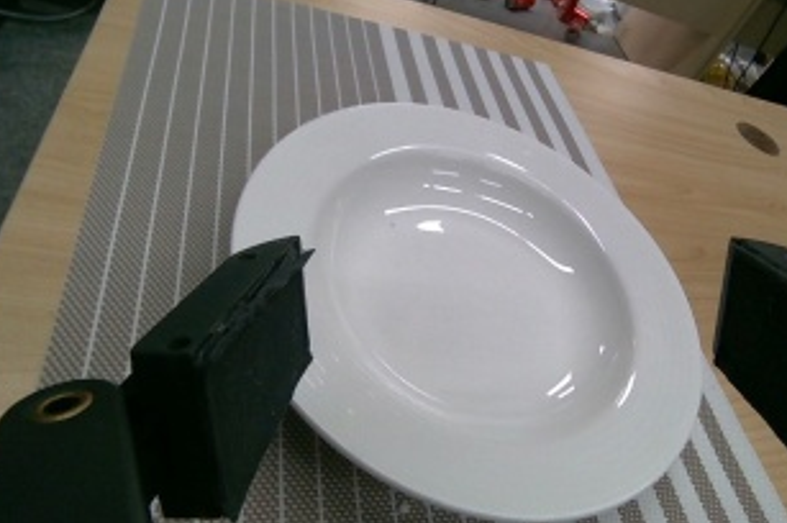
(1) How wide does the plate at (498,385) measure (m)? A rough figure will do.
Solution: 0.20 m
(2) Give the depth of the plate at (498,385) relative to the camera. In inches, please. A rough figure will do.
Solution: 10 in
